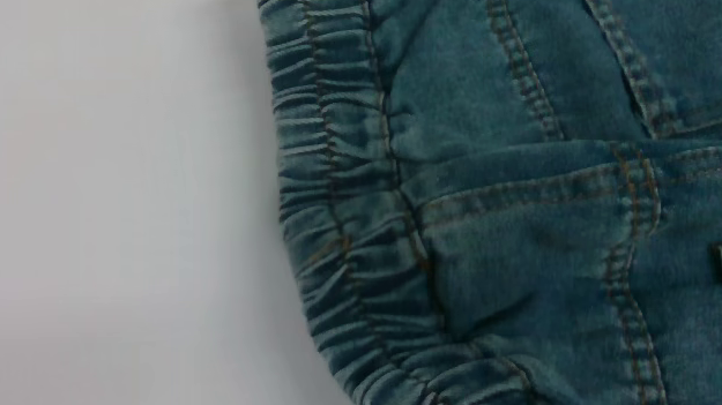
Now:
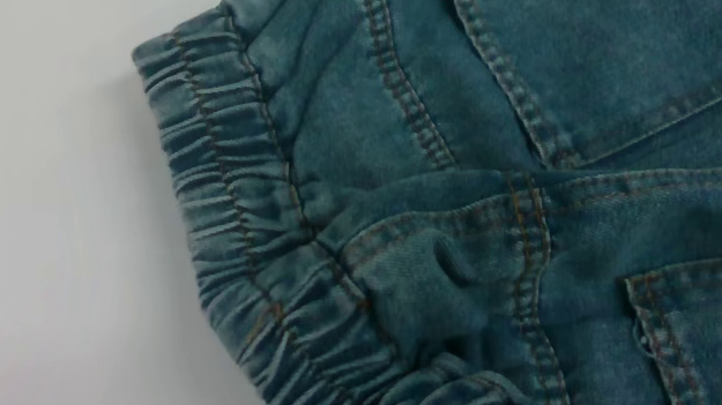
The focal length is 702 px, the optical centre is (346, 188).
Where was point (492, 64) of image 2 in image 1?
[603, 21]
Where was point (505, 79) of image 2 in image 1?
[615, 37]
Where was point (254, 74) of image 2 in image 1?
[364, 1]
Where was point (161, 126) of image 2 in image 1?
[268, 43]
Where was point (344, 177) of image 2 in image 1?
[441, 113]
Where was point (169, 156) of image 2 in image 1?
[272, 73]
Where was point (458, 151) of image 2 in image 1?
[558, 102]
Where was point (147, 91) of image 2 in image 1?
[260, 6]
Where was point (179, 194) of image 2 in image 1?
[276, 111]
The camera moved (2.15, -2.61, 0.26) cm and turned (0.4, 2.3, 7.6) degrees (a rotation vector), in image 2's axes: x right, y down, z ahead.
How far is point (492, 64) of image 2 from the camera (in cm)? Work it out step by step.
Match in image 1: (603, 21)
Lens distortion: small
With the camera's turn undone = (603, 21) rotated by (-0.4, -2.3, -7.6) degrees = (548, -2)
Parallax in y = -2 - 64 = -66 px
Pixels from centre = -2 - 188 = -190 px
Depth = (focal length · move down - pixels from centre · move ahead) / parallax = (702 · (-2.61) - (-190) · 0.26) / (-66) = (-1832.22 - (-49.4)) / (-66) = -1782.82 / (-66) = 27.0 cm
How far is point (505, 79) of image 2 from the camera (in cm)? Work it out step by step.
Match in image 1: (615, 37)
Lens distortion: small
With the camera's turn undone = (615, 37) rotated by (-0.4, -2.3, -7.6) degrees = (561, 12)
Parallax in y = 12 - 79 = -67 px
Pixels from centre = 12 - 188 = -176 px
Depth = (focal length · move down - pixels from centre · move ahead) / parallax = (702 · (-2.61) - (-176) · 0.26) / (-67) = (-1832.22 - (-45.76)) / (-67) = -1786.46 / (-67) = 26.7 cm
